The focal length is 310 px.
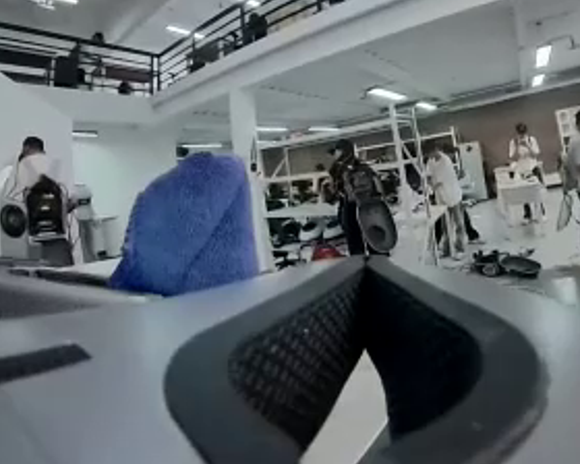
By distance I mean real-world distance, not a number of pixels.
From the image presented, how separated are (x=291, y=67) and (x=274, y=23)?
0.888 meters

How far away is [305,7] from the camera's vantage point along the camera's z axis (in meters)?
2.955

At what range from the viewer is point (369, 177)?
8.211 feet

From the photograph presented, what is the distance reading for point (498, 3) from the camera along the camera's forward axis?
162.0 cm

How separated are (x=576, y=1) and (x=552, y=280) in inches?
117.14

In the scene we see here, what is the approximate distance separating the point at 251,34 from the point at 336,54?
1690mm

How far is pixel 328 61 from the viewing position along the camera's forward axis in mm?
2909

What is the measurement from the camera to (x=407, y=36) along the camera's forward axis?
233.6 cm

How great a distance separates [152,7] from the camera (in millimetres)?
5161

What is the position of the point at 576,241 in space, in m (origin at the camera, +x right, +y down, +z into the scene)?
(3.336, 0.412, 2.919)

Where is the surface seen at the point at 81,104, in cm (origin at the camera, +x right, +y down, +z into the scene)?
(-335.9, -168.1, 443.6)

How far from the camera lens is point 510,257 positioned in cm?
295.4

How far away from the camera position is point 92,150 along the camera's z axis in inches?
216.43

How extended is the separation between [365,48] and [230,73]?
6.200 ft

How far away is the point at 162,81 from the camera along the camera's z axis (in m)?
5.626

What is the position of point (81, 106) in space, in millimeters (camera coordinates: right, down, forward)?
(-3356, -1651, 4446)

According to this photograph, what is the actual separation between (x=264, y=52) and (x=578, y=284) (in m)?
3.828
